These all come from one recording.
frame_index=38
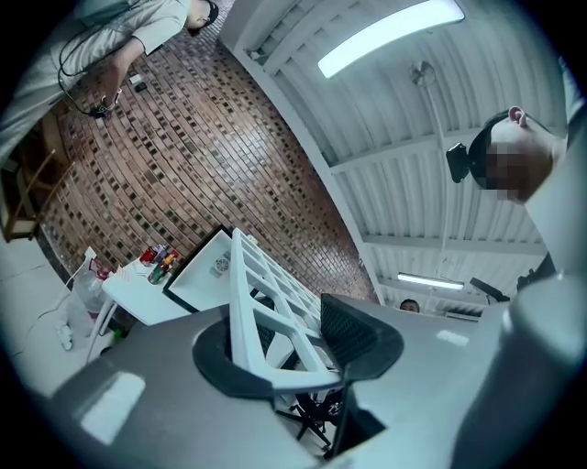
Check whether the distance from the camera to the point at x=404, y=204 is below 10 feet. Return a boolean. true
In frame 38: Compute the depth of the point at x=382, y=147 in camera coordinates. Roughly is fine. approx. 4 feet
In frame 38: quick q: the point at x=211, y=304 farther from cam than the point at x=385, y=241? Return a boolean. false
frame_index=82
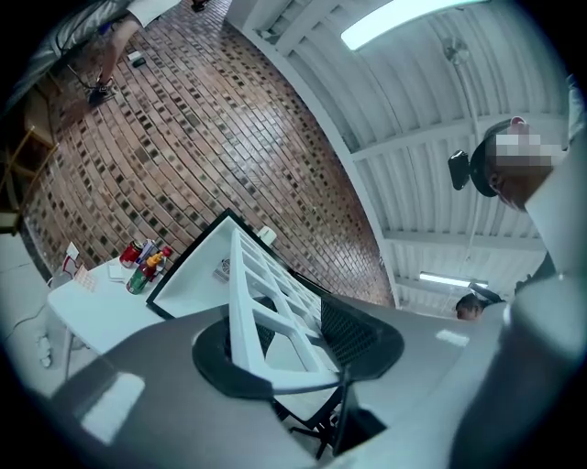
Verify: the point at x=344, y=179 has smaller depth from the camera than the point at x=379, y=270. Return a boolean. true
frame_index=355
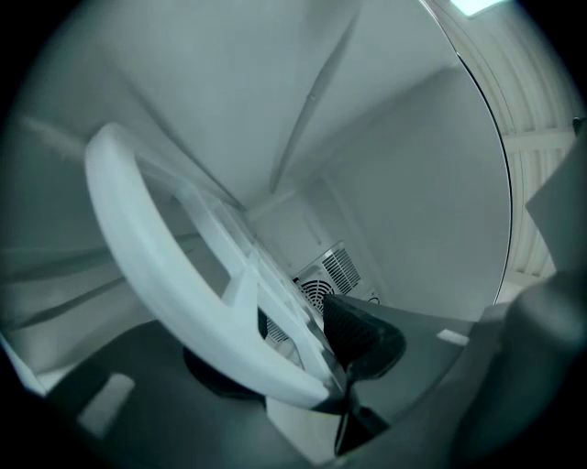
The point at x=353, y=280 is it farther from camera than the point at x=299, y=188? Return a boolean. true
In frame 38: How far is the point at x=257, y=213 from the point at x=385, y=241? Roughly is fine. approx. 7 feet
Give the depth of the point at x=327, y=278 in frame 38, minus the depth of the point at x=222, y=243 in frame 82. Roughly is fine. 4 feet
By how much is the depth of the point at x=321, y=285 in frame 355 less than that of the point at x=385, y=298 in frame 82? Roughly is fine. 8 feet
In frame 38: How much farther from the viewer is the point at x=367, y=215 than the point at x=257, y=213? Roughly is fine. approx. 4 feet
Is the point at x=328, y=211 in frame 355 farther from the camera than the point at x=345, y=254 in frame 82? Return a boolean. false
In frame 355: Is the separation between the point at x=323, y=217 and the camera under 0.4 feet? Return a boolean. false
